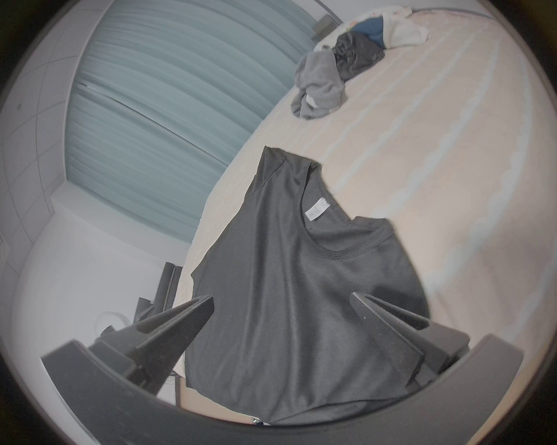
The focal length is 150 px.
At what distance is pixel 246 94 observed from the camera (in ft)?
3.552

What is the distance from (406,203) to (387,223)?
0.092 ft

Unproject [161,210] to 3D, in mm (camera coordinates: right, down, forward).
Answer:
(-1698, -180, 1835)

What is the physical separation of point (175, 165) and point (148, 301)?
181.7 cm

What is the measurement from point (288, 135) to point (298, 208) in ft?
1.008

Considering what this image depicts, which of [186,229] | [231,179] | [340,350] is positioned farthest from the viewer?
[186,229]

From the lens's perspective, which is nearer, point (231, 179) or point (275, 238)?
point (275, 238)

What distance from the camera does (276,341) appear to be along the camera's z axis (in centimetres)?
15.4

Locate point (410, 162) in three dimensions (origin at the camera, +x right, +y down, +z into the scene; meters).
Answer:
(0.141, -0.064, 0.121)

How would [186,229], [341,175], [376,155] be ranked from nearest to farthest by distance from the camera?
[376,155] < [341,175] < [186,229]

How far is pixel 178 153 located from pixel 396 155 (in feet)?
6.095

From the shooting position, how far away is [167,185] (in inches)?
62.95

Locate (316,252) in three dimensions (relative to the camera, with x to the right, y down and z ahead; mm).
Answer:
(45, 35, 171)

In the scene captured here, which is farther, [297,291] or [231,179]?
[231,179]

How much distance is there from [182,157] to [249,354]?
1.835 meters

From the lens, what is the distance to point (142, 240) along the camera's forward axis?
1.817m

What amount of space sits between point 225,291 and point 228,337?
0.097 m

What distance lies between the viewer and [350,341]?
10.0 cm

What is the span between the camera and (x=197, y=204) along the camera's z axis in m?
1.880

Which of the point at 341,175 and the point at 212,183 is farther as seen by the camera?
the point at 212,183

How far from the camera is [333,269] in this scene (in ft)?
0.480

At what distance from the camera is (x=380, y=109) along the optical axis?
0.174 m

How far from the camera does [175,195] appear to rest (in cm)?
173.2
